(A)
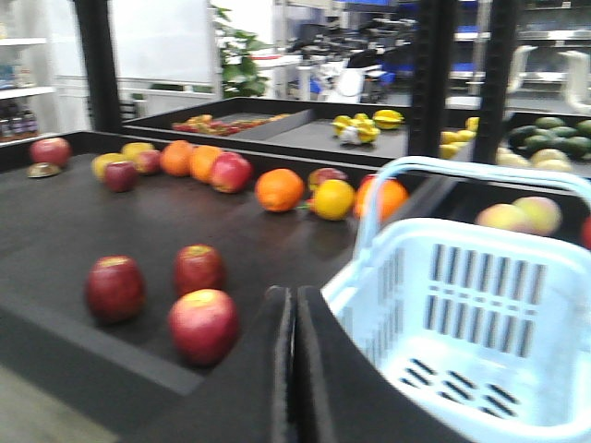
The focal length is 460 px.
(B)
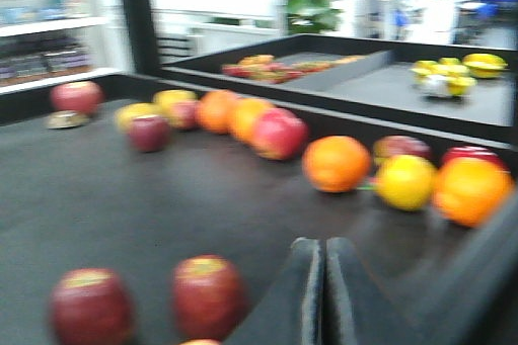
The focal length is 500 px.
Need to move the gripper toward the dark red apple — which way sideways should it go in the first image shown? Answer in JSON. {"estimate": "left"}
